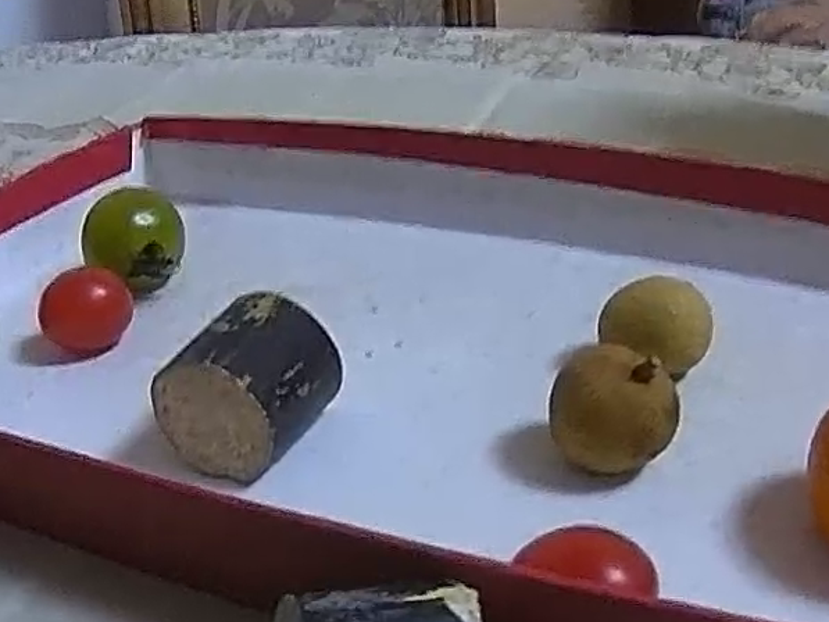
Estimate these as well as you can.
**Sweeping a vertical line from the image's left edge toward its right, would it reach the brownish fruit at pixel (611,408) before the green tomato at pixel (134,233)?**
No

**If the image were rotated by two quarter turns, would the green tomato at pixel (134,233) sit on the left or right?**
Right

**Which edge of the photo, right or left, is the brownish fruit at pixel (611,408) farther from?**
Left

